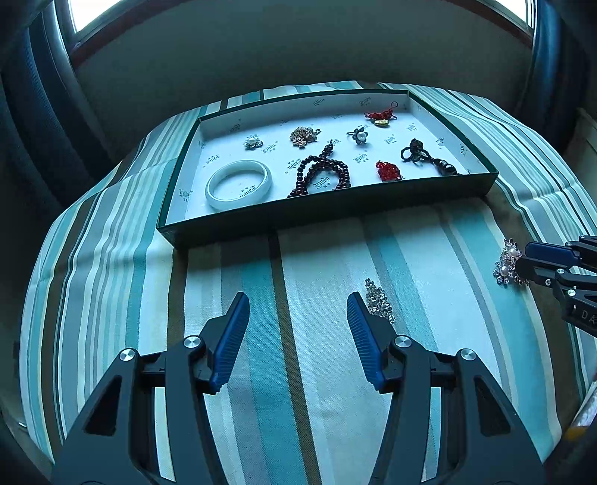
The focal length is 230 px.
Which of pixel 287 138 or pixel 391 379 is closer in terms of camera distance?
pixel 391 379

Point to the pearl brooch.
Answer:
[507, 267]

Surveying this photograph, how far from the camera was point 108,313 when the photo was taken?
0.519 ft

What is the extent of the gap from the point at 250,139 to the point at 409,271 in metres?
0.232

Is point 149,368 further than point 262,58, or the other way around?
point 262,58

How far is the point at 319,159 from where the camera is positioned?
0.706 feet

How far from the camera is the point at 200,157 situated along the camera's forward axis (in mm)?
272

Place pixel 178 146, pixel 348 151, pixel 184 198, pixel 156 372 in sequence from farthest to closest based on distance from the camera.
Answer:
pixel 178 146, pixel 348 151, pixel 184 198, pixel 156 372

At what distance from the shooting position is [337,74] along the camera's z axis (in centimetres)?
60.2

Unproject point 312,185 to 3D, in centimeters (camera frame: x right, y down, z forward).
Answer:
(1.4, -5.4, 21.6)

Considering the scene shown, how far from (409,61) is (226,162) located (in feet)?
2.571

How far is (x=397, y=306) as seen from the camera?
0.474 ft

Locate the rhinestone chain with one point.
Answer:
[378,300]

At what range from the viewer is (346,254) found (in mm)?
172

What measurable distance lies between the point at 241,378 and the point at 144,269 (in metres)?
0.139

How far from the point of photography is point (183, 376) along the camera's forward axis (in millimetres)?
56

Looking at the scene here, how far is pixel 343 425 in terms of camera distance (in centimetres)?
10.5

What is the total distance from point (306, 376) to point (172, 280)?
0.437ft

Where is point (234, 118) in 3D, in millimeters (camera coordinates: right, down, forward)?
(-93, -178, 291)
